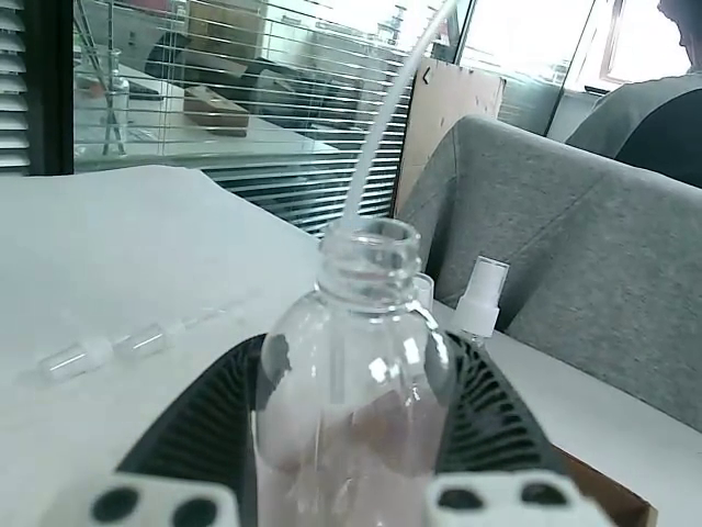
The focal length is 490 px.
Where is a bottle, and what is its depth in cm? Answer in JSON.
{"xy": [357, 383], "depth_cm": 10.4}
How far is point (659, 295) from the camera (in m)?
0.435
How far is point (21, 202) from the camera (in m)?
0.529
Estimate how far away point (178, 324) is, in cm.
40.6
